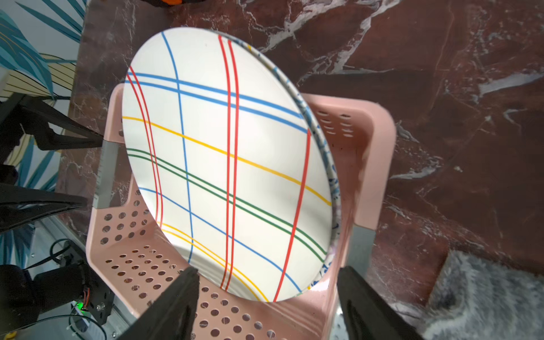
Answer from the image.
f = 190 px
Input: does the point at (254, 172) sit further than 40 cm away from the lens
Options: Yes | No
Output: No
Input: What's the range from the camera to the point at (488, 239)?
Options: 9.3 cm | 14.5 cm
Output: 14.5 cm
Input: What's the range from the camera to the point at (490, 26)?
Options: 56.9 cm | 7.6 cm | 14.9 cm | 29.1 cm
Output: 14.9 cm
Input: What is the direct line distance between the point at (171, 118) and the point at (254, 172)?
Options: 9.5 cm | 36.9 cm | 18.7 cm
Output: 9.5 cm
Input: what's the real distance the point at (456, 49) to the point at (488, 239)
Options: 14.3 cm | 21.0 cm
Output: 14.3 cm
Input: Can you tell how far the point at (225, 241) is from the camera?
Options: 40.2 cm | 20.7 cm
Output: 20.7 cm
